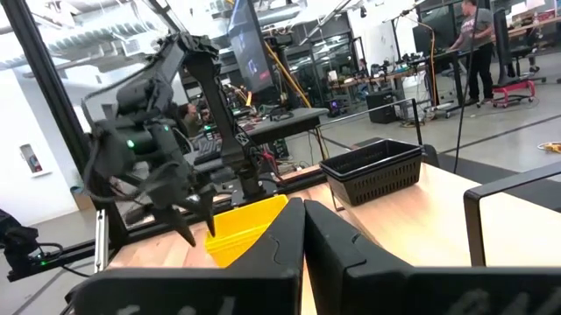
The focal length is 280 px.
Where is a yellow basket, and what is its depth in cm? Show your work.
Location: (242, 223)
Endpoints: (208, 253), (270, 198)
Apparent span = √((270 − 208)² + (253 − 198)²) = 83 px
Actual span ≈ 15.8 cm
Depth = focal length × actual span / apparent span = 280 × 15.8 / 83 = 53.3 cm
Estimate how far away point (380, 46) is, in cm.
417.8
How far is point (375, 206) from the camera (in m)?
0.510
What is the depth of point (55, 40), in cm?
366.8
